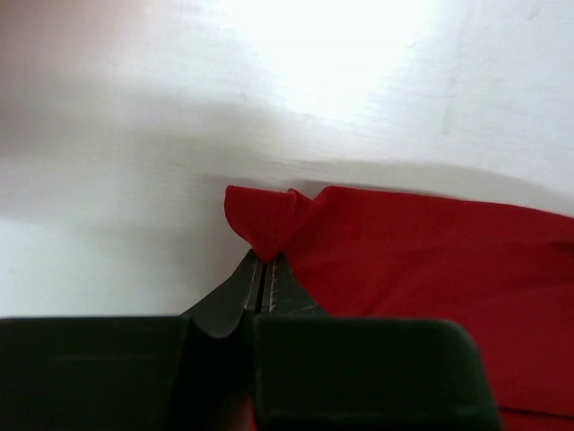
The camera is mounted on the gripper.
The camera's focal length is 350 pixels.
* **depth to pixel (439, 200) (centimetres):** 18.4
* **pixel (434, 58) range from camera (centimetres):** 16.5
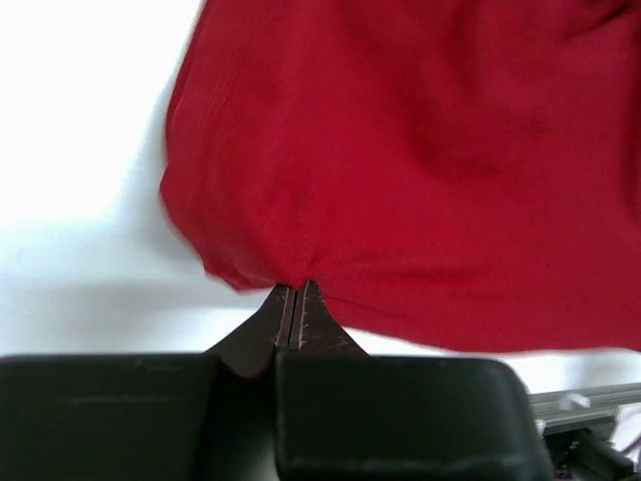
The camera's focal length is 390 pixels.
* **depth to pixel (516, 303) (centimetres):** 30.3
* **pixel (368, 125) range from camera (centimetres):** 23.9
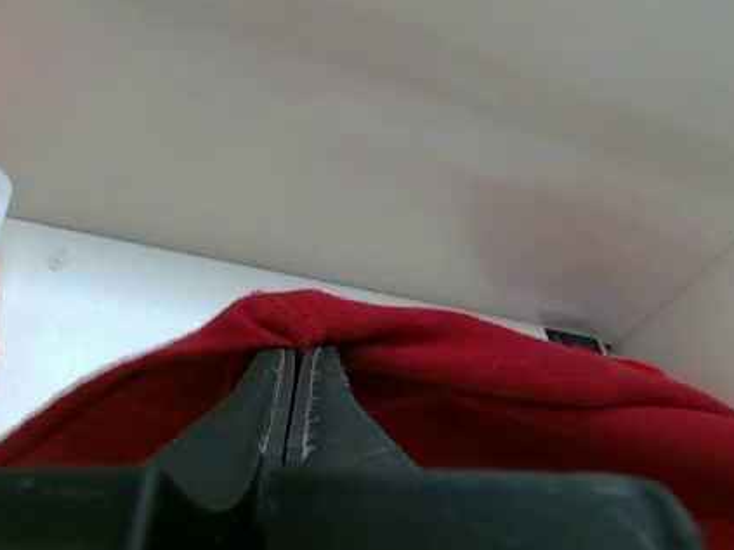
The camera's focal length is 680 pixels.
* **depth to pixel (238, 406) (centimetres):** 10.2
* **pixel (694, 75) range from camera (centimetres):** 75.8
